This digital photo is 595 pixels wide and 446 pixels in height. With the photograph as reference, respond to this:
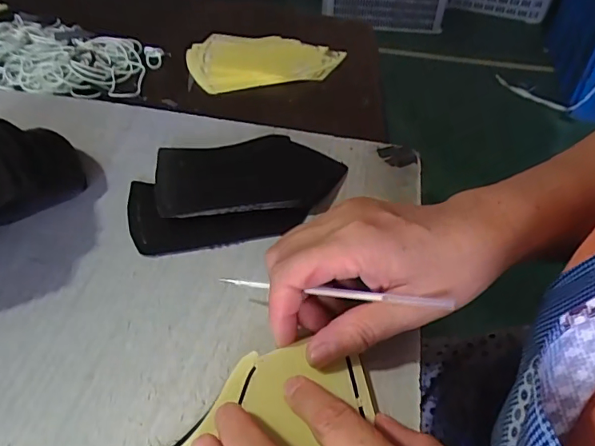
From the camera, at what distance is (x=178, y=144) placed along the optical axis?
39.4 cm

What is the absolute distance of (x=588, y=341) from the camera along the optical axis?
19.6cm

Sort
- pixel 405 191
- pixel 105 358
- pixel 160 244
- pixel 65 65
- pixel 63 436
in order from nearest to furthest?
pixel 63 436 → pixel 105 358 → pixel 160 244 → pixel 405 191 → pixel 65 65

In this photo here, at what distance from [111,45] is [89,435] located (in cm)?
43.6

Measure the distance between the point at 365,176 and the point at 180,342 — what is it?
7.57 inches

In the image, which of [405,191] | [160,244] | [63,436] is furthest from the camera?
[405,191]

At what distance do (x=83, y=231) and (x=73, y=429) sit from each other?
5.55 inches

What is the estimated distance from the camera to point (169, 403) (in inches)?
9.78

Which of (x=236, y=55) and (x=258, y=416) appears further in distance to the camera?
(x=236, y=55)

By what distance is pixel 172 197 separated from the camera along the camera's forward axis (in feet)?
1.123

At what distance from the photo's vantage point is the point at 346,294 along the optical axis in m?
0.254

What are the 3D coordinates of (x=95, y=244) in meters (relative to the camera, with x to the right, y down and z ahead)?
(-0.135, 0.014, 0.327)

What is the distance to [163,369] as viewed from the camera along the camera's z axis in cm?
26.2

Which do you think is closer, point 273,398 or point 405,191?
point 273,398

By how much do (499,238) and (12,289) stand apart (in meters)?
0.286

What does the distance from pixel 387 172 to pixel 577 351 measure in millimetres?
216

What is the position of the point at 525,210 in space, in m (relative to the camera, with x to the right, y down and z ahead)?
(0.128, -0.007, 0.274)

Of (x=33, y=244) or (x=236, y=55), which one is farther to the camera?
(x=236, y=55)

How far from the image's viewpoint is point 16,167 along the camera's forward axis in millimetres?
313

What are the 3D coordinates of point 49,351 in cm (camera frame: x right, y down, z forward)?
(-13.6, 7.0, 26.8)

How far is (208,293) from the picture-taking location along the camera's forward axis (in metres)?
0.297

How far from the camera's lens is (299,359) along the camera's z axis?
0.839 feet

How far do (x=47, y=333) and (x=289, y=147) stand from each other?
21.5cm
